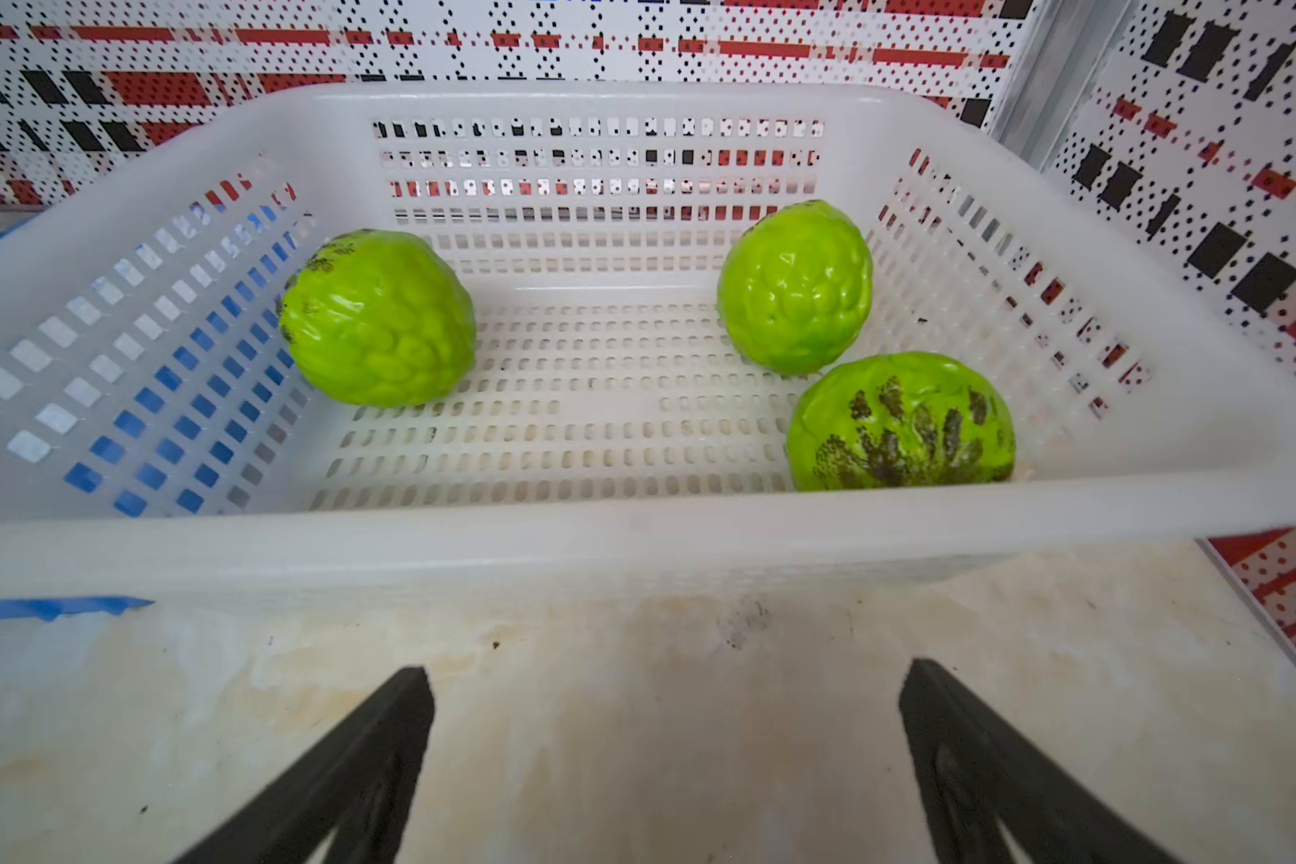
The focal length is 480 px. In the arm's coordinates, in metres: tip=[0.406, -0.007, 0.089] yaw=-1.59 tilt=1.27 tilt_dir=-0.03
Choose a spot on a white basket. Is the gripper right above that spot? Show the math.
White basket: pixel (632, 552)
Where the gripper would land: (651, 795)
Gap right in the picture ≈ -0.006 m
Gap up in the picture ≈ 0.017 m
Picture right, in the arm's axes = (cos(yaw), sin(yaw)) = (cos(-1.59), sin(-1.59)) = (-0.019, -1.000)
Picture up, in the arm's axes = (-sin(yaw), cos(yaw)) = (1.000, -0.019)
Move = gap right × picture right + gap up × picture up = -0.006 × (-0.019, -1.000) + 0.017 × (1.000, -0.019) = (0.017, 0.006) m
New position = tip + move = (0.406, -0.007) + (0.017, 0.006) = (0.423, -0.001) m
Distance to move = √(0.017² + 0.006²) = 0.018 m
Lined up (within 0.02 m)? 0.018 < 0.02, so yes
